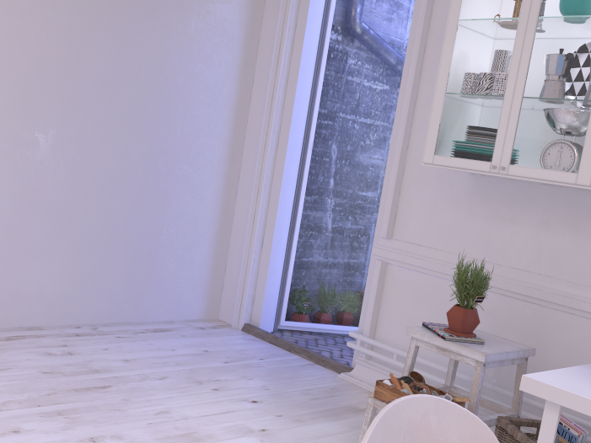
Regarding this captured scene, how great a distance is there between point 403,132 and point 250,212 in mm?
1301

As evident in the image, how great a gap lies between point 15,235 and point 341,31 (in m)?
2.40

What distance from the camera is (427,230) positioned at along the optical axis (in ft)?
12.8

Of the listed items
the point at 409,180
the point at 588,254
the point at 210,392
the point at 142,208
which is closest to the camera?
the point at 588,254

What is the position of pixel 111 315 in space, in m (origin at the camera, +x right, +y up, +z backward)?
(-1.13, -0.58, -4.55)

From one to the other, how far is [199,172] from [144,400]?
186 centimetres

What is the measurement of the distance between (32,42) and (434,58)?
2109mm

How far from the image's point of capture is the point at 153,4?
173 inches

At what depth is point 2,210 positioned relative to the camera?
3.98 meters

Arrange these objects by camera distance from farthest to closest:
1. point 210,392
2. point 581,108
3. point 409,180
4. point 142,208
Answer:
point 142,208 > point 409,180 > point 210,392 > point 581,108

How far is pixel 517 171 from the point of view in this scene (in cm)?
311

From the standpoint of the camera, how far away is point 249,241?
193 inches

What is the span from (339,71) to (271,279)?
143cm

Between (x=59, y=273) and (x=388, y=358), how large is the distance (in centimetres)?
193

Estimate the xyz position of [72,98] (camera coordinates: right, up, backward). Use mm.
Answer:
(-1237, 685, -4149)

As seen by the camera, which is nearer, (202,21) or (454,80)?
(454,80)

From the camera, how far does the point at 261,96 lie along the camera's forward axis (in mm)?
4920

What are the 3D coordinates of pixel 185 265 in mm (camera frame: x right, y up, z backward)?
(-722, -290, -4860)

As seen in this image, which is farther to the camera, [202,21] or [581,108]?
[202,21]

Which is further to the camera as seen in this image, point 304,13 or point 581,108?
point 304,13

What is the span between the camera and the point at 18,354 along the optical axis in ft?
12.1

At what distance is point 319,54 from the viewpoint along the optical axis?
192 inches

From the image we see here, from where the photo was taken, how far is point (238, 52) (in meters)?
4.87
